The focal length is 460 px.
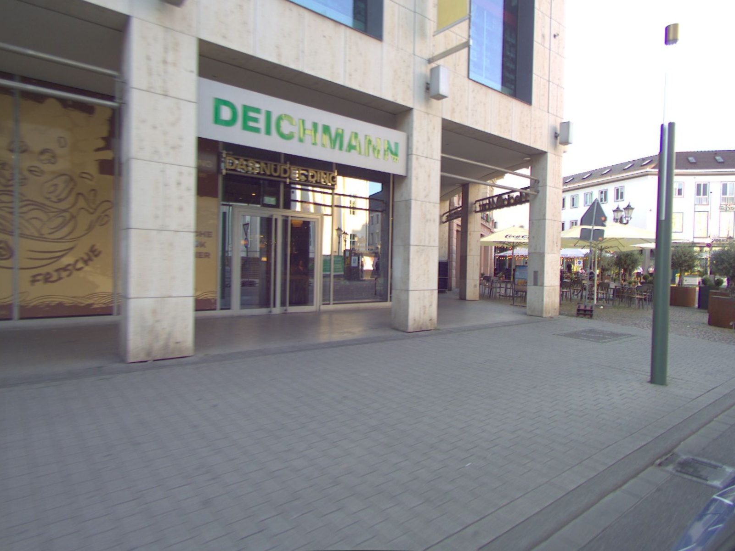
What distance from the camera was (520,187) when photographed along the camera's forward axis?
45.3 feet

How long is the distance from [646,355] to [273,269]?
24.6 ft

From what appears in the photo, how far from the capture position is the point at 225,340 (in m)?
7.29

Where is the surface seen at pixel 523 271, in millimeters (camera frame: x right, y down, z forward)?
(5290, -143, 15532)

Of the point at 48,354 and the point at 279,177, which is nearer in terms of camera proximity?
the point at 48,354

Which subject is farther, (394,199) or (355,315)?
(355,315)

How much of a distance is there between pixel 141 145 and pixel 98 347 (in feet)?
9.29

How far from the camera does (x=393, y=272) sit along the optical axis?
9.15 meters

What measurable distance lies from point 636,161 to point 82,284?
195ft

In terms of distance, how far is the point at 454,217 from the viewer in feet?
73.5

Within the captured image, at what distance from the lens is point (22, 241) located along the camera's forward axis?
25.2ft

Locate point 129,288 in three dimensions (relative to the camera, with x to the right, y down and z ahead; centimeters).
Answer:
(-304, 16, 577)

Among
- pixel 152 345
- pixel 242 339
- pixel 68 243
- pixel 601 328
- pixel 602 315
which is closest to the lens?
pixel 152 345

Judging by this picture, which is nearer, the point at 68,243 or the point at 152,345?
the point at 152,345

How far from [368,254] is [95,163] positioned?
6.74m

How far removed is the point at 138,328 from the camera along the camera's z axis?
5848 millimetres

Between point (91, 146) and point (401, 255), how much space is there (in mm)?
6114

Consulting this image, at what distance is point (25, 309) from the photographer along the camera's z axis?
7.73 meters

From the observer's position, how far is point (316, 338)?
774 cm

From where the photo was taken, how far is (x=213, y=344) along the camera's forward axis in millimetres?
6941

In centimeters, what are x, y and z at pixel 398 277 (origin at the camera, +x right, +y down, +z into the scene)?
(63, 3, 919)

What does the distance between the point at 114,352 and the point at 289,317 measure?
428 centimetres

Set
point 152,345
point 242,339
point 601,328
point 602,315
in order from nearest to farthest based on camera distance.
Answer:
point 152,345 → point 242,339 → point 601,328 → point 602,315
